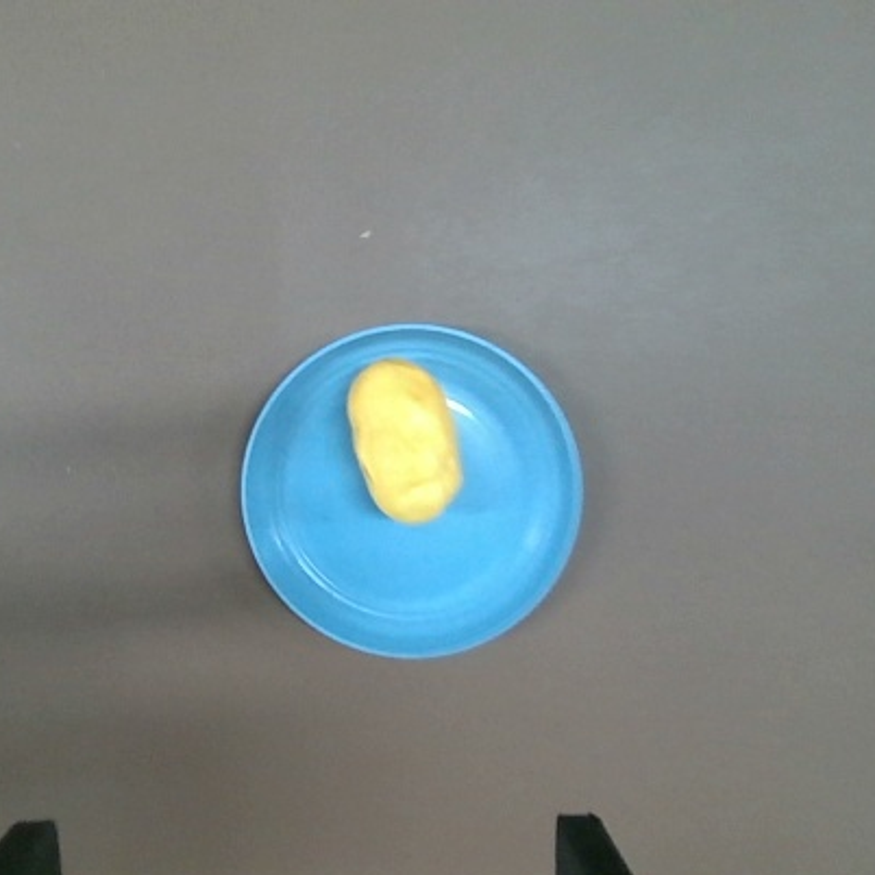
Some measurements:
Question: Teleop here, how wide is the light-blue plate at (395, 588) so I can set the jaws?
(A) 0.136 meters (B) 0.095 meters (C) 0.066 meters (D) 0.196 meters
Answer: D

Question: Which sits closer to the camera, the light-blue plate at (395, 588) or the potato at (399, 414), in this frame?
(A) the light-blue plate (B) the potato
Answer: B

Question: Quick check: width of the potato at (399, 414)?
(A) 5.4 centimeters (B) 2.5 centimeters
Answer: A

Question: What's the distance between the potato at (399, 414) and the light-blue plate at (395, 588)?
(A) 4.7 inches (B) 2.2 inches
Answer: A

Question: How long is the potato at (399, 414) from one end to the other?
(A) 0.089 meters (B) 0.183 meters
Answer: A

